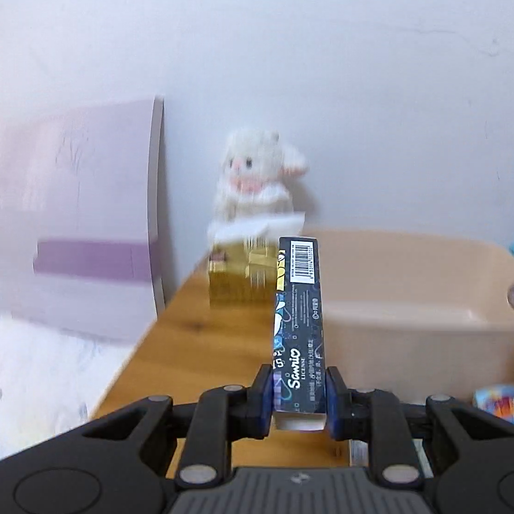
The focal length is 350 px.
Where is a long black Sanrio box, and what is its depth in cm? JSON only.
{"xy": [298, 322], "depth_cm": 16.1}
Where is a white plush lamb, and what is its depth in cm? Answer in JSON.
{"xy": [255, 178], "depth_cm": 56.5}
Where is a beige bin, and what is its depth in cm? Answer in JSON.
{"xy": [415, 313], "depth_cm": 49.2}
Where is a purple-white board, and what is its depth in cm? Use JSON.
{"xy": [44, 247], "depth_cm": 67.5}
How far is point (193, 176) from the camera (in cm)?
68.3
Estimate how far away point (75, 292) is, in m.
0.714
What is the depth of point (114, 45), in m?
0.529
